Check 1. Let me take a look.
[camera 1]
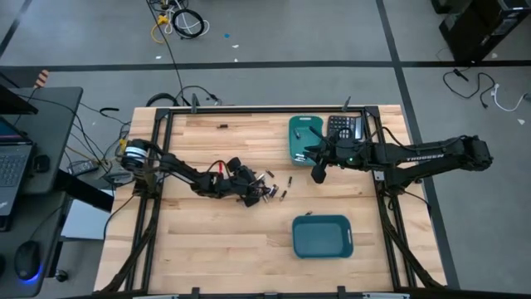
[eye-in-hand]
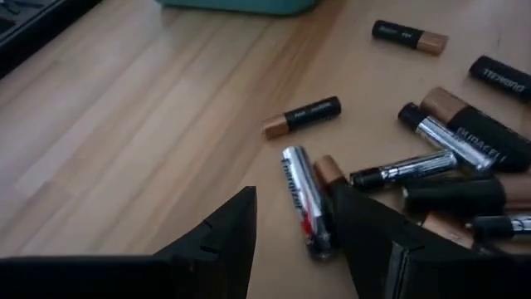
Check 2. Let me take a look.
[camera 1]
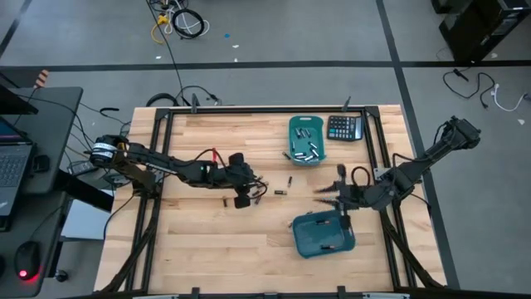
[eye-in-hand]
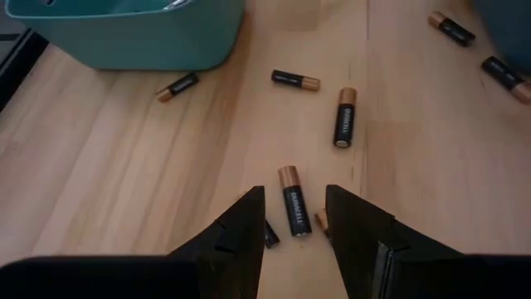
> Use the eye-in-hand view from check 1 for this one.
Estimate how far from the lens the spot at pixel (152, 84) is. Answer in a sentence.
From the look of it, the spot at pixel (152, 84) is 7.7 inches from the camera.
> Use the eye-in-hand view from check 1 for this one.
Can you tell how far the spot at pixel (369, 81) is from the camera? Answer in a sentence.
Measured from the camera, the spot at pixel (369, 81) is 6.1 inches away.
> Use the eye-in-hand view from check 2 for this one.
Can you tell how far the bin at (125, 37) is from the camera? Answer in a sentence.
The bin at (125, 37) lies at roughly 8.9 inches from the camera.
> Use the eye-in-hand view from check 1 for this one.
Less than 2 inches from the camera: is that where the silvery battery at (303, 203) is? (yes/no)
No.
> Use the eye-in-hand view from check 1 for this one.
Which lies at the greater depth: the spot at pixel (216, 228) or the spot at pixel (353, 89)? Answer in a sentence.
Between the spot at pixel (216, 228) and the spot at pixel (353, 89), the more distant from the lens is the spot at pixel (353, 89).
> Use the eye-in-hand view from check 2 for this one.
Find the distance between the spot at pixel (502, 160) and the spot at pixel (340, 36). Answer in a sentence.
As the crow flies, the spot at pixel (502, 160) to the spot at pixel (340, 36) is 6.6 inches.
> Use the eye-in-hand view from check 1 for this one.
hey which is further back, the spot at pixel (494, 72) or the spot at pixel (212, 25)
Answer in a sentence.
Of the spot at pixel (494, 72) and the spot at pixel (212, 25), the one farther from the camera is the spot at pixel (212, 25).
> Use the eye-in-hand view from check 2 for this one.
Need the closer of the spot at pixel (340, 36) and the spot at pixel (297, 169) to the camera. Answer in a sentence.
For the spot at pixel (340, 36) versus the spot at pixel (297, 169), closer to the camera is the spot at pixel (297, 169).
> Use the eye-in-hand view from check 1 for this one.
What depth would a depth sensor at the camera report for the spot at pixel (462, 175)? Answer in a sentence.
The depth of the spot at pixel (462, 175) is 4.5 inches.
